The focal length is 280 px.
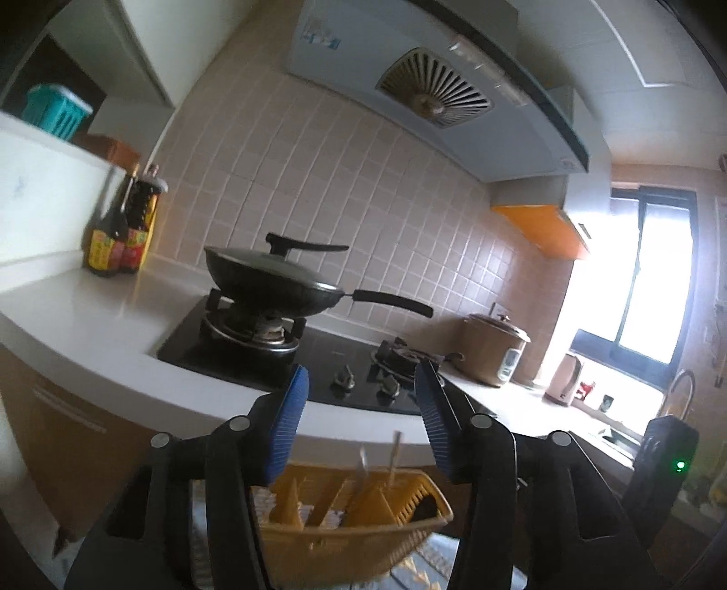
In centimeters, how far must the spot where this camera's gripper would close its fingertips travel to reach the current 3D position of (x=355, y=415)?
31.1

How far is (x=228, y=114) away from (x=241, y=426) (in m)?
0.928

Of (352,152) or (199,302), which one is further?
(352,152)

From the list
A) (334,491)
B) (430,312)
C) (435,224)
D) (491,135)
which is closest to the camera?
(334,491)

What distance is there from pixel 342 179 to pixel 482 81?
533 millimetres

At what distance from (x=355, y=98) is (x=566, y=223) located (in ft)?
2.965

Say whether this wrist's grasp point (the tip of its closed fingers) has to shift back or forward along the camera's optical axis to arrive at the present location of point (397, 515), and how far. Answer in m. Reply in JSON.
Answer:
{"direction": "forward", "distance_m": 0.111}

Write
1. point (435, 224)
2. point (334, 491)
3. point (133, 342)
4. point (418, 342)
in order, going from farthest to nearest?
1. point (418, 342)
2. point (435, 224)
3. point (133, 342)
4. point (334, 491)

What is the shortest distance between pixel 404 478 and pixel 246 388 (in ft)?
0.788

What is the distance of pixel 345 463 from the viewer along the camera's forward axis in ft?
1.107

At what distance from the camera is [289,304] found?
1.613 feet

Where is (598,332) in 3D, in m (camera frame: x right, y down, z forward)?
(1.321, 0.178, 1.152)

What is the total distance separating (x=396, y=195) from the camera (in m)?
0.916

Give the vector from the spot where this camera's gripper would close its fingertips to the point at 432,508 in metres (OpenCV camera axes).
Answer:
(0.069, 0.174, 0.087)

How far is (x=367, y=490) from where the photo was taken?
0.236 m

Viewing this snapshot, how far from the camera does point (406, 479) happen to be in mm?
243

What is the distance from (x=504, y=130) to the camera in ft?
2.173

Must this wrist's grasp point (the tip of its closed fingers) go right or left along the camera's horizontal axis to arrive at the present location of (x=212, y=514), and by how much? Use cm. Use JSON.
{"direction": "left", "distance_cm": 3.6}

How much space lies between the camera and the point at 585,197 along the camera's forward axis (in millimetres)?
798

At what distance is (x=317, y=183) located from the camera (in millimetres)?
812

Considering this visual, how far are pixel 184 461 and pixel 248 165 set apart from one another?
85.4cm

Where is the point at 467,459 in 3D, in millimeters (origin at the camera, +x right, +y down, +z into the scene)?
(31, 47, 69)

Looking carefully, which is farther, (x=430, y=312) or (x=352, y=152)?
(x=352, y=152)

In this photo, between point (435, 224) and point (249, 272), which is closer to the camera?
point (249, 272)

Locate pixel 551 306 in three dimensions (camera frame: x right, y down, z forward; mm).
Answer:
(967, 26, 1206)

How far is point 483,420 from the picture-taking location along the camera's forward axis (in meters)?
0.078

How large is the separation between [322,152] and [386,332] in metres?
0.663
